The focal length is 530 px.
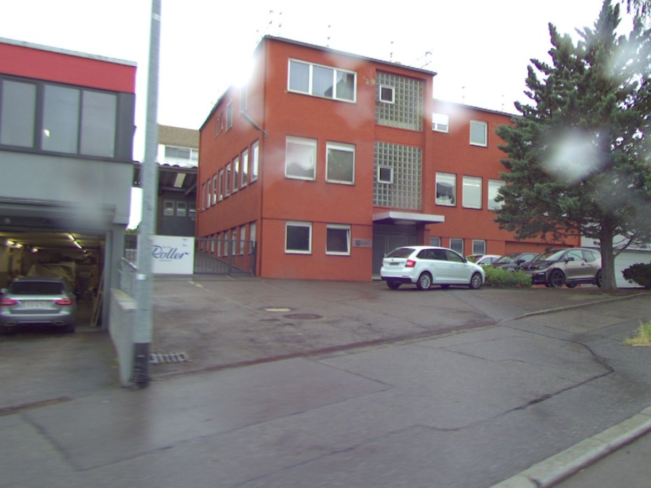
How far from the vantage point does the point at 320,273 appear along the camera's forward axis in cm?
2157

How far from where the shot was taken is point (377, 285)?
1824 cm

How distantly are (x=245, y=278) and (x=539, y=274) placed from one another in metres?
11.1

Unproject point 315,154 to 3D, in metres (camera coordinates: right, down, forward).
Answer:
(-0.40, -3.51, 21.65)

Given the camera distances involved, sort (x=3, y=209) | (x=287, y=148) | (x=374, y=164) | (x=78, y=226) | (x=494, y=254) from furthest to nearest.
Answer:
(x=494, y=254) > (x=374, y=164) > (x=287, y=148) > (x=78, y=226) > (x=3, y=209)

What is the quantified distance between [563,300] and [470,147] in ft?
57.4

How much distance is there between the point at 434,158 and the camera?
90.1 ft

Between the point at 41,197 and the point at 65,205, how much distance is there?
2155mm

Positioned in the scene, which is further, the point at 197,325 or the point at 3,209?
the point at 3,209

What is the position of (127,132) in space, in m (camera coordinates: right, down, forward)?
(-5.74, -3.12, 15.76)

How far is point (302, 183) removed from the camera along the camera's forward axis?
70.1 feet

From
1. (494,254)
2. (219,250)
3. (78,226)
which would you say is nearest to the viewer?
(78,226)

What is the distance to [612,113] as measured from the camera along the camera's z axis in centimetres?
1305

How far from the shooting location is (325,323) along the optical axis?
873cm

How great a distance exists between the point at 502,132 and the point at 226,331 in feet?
42.9

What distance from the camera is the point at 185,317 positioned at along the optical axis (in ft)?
29.6

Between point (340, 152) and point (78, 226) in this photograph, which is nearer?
point (78, 226)

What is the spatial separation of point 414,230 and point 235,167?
9243mm

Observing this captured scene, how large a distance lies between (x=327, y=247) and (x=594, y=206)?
10.3 metres

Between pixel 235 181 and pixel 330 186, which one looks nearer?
pixel 330 186

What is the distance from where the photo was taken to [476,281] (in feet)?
61.3

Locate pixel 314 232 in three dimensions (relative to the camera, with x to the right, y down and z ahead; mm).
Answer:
(-435, -455, 21544)

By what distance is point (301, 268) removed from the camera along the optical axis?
21266mm
